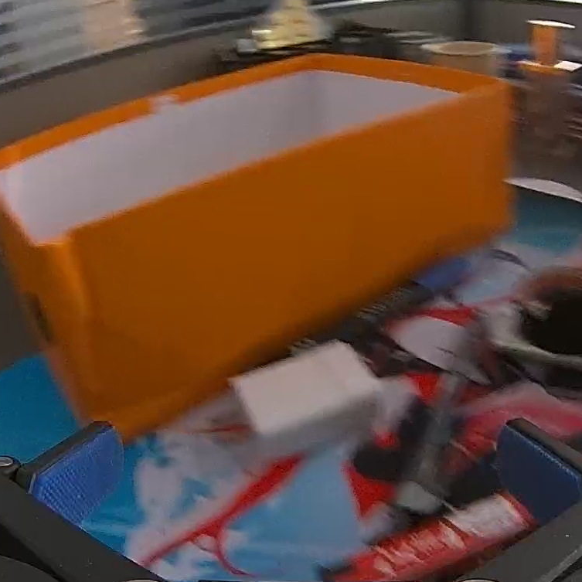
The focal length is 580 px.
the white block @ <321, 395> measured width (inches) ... 2.2
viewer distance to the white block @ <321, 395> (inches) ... 9.1
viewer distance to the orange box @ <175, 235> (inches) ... 8.6
